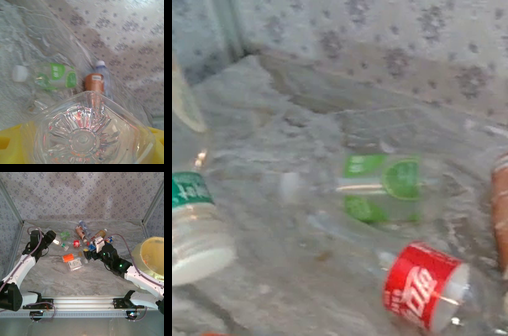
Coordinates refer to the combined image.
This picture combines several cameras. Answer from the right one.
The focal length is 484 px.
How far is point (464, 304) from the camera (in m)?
0.42
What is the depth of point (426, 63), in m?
0.64
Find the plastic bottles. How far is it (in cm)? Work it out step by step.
Location: (424, 289)
Opposite edges: (405, 319), (437, 251)
Span in pixels = sqrt((437 - 405)^2 + (319 - 251)^2) = 75 px
Actual span: about 5.9 cm
Distance = focal length * actual span / span in pixels = 484 * 5.9 / 75 = 38.1 cm
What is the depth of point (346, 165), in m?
0.47
